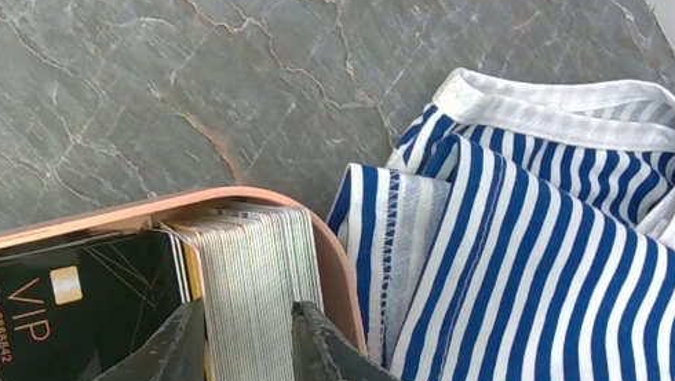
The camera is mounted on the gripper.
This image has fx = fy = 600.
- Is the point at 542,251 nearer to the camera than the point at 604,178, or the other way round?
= point at 542,251
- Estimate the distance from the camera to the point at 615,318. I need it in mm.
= 226
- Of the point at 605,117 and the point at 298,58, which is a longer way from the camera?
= point at 605,117
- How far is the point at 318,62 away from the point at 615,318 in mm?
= 142
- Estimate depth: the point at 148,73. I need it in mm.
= 202
